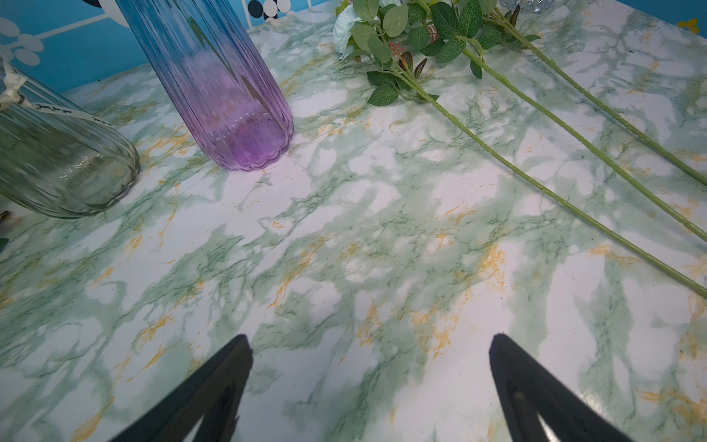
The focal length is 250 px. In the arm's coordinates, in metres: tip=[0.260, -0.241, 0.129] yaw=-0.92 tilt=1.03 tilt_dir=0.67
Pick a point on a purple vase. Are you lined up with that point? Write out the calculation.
Purple vase: at (202, 54)
Spot straight below the gripper: (370, 360)
Offset right in the picture: about -0.139 m
Offset up in the picture: about 0.208 m
Picture right, in the arm's axes = (cos(yaw), sin(yaw)) = (cos(-0.92), sin(-0.92)) = (0.606, -0.796)
Picture up, in the arm's axes = (-sin(yaw), cos(yaw)) = (0.796, 0.606)
Move = offset right * picture right + offset up * picture up = -0.139 * (0.606, -0.796) + 0.208 * (0.796, 0.606) = (0.081, 0.237) m
Goal = tip + move = (0.260, -0.241) + (0.081, 0.237) = (0.341, -0.004) m
Distance to move = sqrt(0.081^2 + 0.237^2) = 0.250 m
Lined up (within 0.02 m)? 0.250 >= 0.02, so no
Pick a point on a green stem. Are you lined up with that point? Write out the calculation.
Green stem: at (398, 72)
Spot straight below the gripper: (370, 360)
Offset right in the picture: about 0.043 m
Offset up in the picture: about 0.318 m
Picture right, in the arm's axes = (cos(yaw), sin(yaw)) = (cos(-0.92), sin(-0.92)) = (0.606, -0.796)
Picture up, in the arm's axes = (-sin(yaw), cos(yaw)) = (0.796, 0.606)
Move = offset right * picture right + offset up * picture up = 0.043 * (0.606, -0.796) + 0.318 * (0.796, 0.606) = (0.279, 0.158) m
Goal = tip + move = (0.260, -0.241) + (0.279, 0.158) = (0.539, -0.083) m
Distance to move = sqrt(0.279^2 + 0.158^2) = 0.321 m
Lined up (within 0.02 m)? 0.321 >= 0.02, so no
